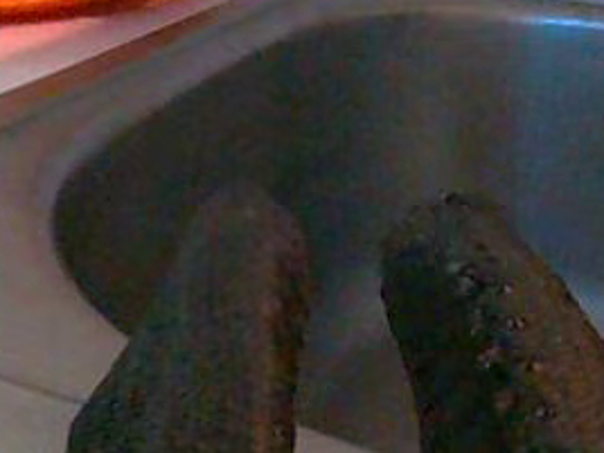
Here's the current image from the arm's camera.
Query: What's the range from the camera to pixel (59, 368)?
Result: 15.9 centimeters
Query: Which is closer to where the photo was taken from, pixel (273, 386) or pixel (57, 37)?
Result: pixel (273, 386)
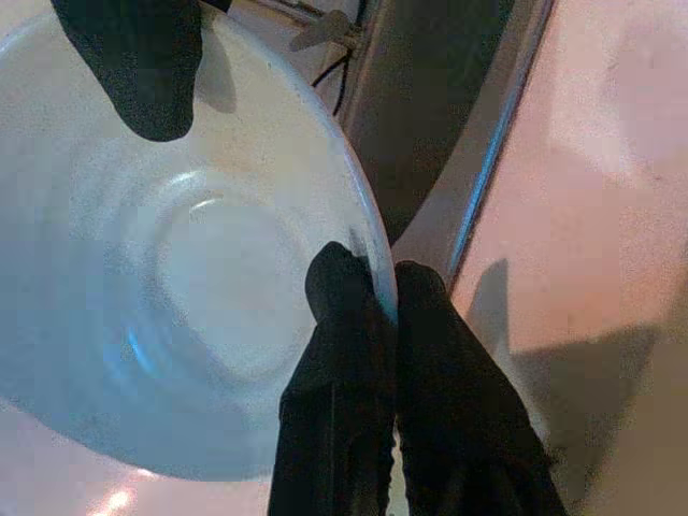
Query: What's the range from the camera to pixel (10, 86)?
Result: 11.2 centimeters
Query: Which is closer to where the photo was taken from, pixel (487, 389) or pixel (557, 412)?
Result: pixel (487, 389)
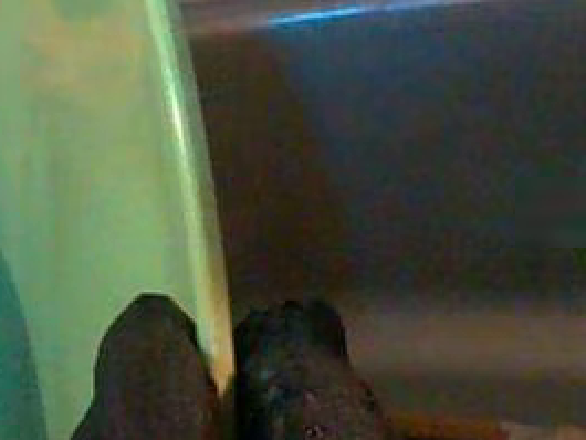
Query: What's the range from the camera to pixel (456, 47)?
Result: 39.7 centimeters
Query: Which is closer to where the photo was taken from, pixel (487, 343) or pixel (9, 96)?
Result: pixel (9, 96)
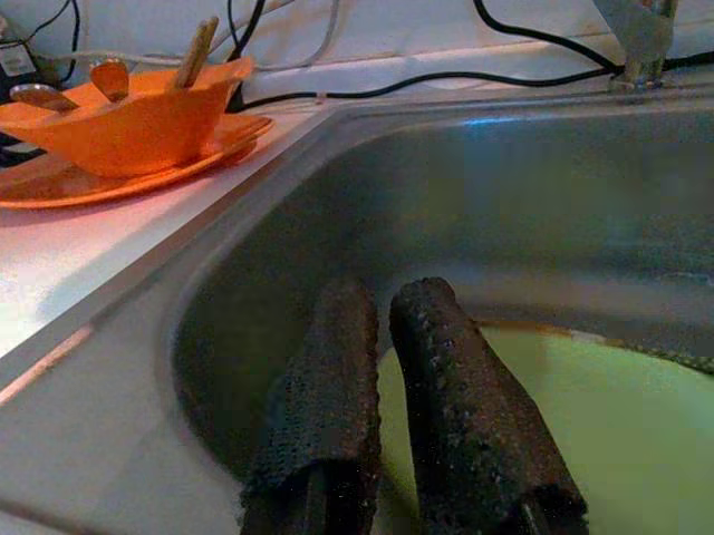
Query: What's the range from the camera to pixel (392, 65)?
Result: 46.7 centimeters
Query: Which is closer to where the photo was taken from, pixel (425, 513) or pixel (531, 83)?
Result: pixel (425, 513)
